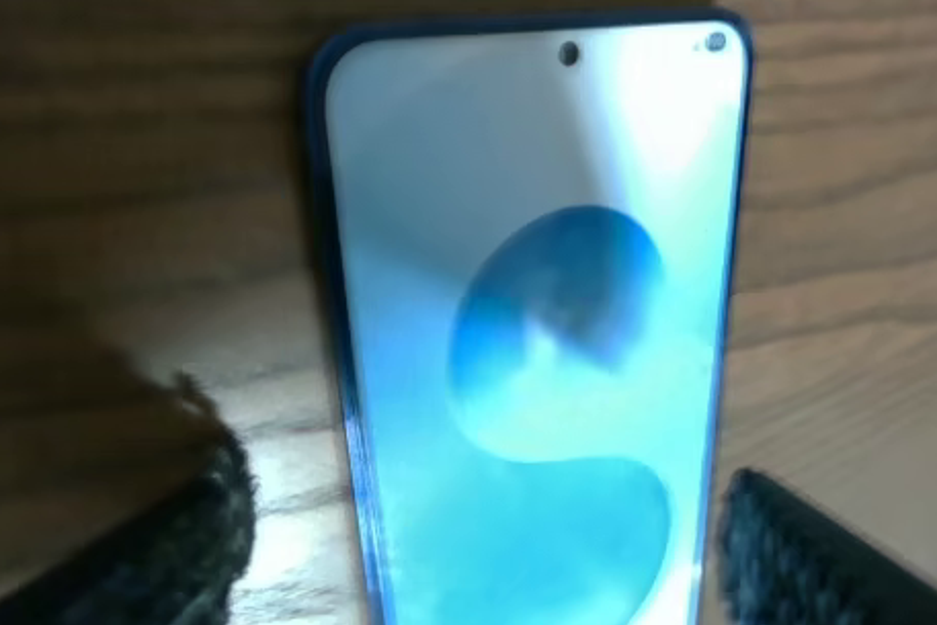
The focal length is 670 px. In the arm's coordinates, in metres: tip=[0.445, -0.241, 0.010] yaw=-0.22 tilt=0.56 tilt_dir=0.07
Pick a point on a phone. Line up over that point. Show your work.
Phone: at (525, 140)
Spot straight below the gripper: (440, 470)
Offset right in the image ~ 0.012 m
Offset up in the image ~ 0.050 m
Image right, in the arm's axes = (cos(yaw), sin(yaw)) = (cos(-0.22), sin(-0.22)) = (0.976, -0.218)
Image up, in the arm's axes = (-sin(yaw), cos(yaw)) = (0.218, 0.976)
Move = offset right * image right + offset up * image up = 0.012 * (0.976, -0.218) + 0.050 * (0.218, 0.976) = (0.023, 0.046) m
Goal = tip + move = (0.445, -0.241) + (0.023, 0.046) = (0.468, -0.195) m
Length of the move = sqrt(0.023**2 + 0.046**2) = 0.051 m
Lined up before the move (within 0.02 m)? 0.051 >= 0.02, so no
